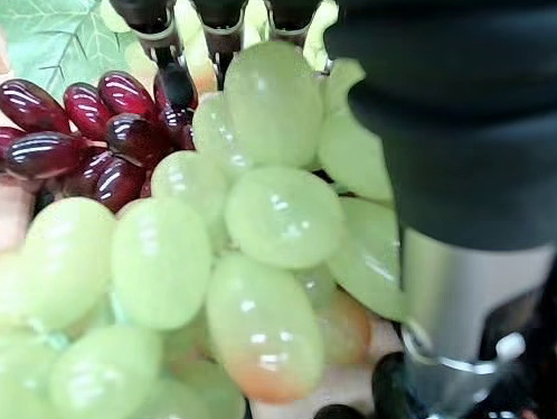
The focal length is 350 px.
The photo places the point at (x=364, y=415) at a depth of 0.109 meters.
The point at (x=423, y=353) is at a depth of 0.078 meters.
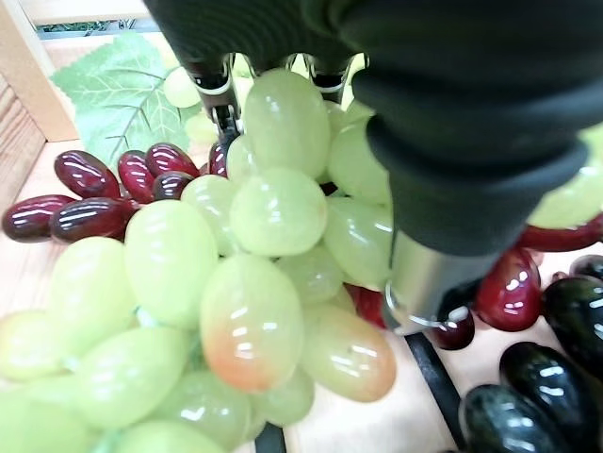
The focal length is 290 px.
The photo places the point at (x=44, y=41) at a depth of 0.199 meters.
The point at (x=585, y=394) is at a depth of 0.085 meters.
